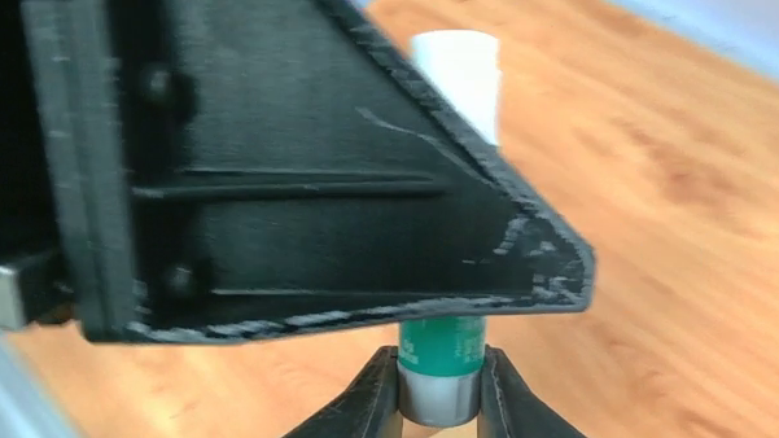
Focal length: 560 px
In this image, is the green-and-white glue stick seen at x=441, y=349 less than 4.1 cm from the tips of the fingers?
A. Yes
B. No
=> A. Yes
